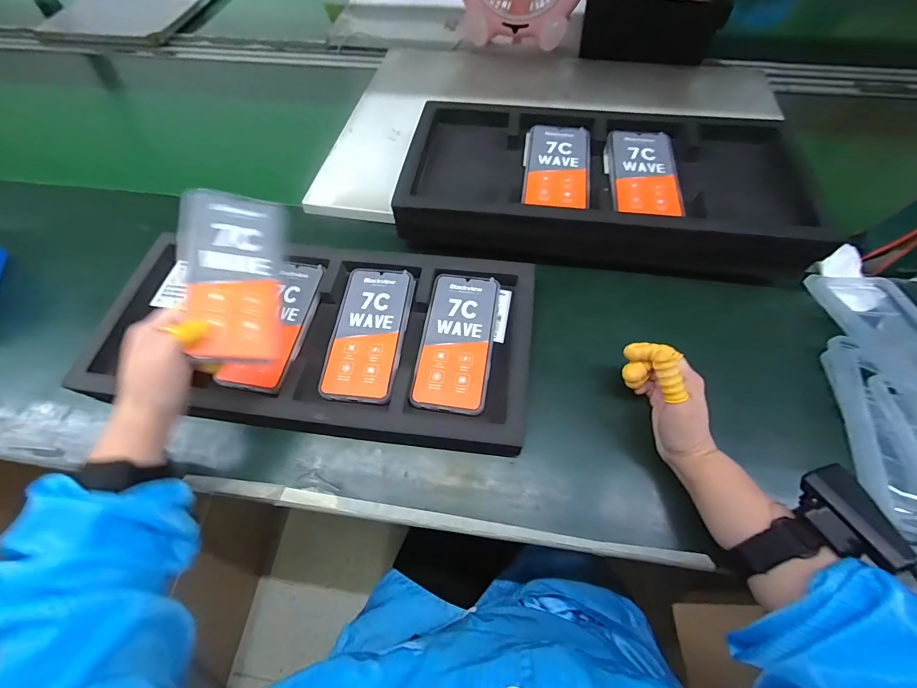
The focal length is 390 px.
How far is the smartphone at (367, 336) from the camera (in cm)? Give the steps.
Edges: (383, 270), (350, 401)
Real size across the line of sight ≈ 15.4 cm
Size in pixels = √((383 − 350)² + (401 − 270)²) = 135 px
Distance from the camera = focal length × real size / size in pixels = 390 × 15.4 / 135 = 44.5 cm
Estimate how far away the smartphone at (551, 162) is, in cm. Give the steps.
Edges: (555, 126), (555, 207)
Real size across the line of sight ≈ 10.2 cm
Size in pixels = 207 − 126 = 81 px
Distance from the camera = focal length × real size / size in pixels = 390 × 10.2 / 81 = 49.1 cm
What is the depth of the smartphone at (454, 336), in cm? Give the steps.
Edges: (466, 277), (445, 411)
Real size across the line of sight ≈ 15.1 cm
Size in pixels = √((466 − 445)² + (411 − 277)²) = 136 px
Distance from the camera = focal length × real size / size in pixels = 390 × 15.1 / 136 = 43.3 cm
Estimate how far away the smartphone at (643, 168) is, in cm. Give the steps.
Edges: (643, 132), (643, 214)
Real size across the line of sight ≈ 10.2 cm
Size in pixels = 214 − 132 = 82 px
Distance from the camera = focal length × real size / size in pixels = 390 × 10.2 / 82 = 48.5 cm
